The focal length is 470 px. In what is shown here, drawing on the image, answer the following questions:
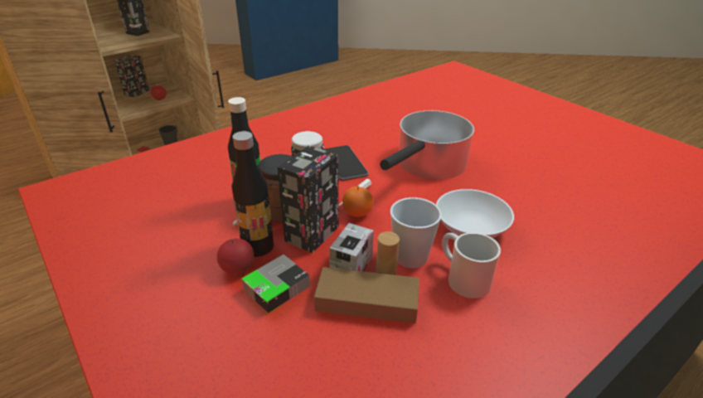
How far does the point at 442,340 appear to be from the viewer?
2.322 ft

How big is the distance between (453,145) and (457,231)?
24.1 cm

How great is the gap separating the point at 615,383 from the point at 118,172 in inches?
41.12

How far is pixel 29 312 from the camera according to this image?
4.986 ft

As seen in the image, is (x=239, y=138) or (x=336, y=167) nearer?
(x=239, y=138)

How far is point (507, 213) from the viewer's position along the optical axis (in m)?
0.913

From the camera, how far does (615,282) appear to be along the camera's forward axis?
81.1 centimetres

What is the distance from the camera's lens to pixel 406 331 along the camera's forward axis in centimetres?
72.1

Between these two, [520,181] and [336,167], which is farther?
[520,181]

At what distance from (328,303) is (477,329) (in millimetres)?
234

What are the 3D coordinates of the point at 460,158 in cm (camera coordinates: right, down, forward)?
(24.6, -9.1, 105.9)

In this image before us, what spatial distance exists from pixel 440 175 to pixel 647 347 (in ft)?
1.878

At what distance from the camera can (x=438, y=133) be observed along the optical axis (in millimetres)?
1185

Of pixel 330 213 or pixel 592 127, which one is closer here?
pixel 330 213

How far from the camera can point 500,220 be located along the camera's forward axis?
3.026ft

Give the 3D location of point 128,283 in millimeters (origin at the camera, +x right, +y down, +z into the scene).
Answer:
(-380, 143, 799)

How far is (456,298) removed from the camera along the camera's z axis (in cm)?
77.6

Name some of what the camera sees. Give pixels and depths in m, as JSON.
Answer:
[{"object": "mug", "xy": [468, 270], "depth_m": 0.748}, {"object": "pot", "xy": [432, 153], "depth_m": 1.036}, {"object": "phone", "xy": [348, 163], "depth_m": 1.113}, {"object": "cup", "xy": [414, 236], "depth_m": 0.781}]
